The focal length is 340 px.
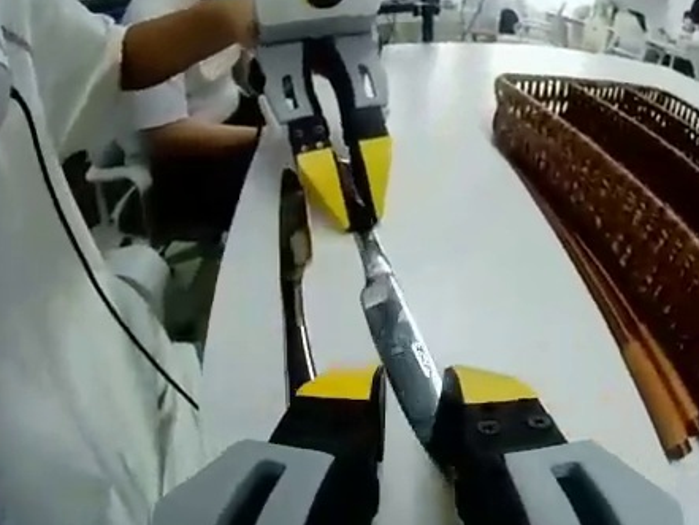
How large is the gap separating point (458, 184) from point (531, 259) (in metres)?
0.08

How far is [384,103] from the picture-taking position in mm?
190

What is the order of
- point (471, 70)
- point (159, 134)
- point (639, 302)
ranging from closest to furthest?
1. point (639, 302)
2. point (471, 70)
3. point (159, 134)

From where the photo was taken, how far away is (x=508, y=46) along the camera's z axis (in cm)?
60.4

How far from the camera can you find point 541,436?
0.06 meters

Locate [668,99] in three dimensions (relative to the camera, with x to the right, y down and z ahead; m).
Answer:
(0.361, -0.182, 0.220)

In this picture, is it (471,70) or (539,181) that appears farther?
(471,70)

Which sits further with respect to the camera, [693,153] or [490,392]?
[693,153]

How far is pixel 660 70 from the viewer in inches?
21.48

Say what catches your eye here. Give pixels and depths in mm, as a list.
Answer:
- basket [679, 252]: 88 mm
- knife [389, 324]: 145 mm

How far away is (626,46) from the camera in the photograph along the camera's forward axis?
186.4 cm

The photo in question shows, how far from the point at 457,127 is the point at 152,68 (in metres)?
0.33

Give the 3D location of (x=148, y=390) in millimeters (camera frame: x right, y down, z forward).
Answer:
(-187, 120, 250)

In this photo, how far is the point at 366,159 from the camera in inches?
7.32

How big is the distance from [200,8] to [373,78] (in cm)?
20.3

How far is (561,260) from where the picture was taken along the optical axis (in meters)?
0.15

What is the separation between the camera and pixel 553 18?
2.47 m

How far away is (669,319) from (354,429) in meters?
0.14
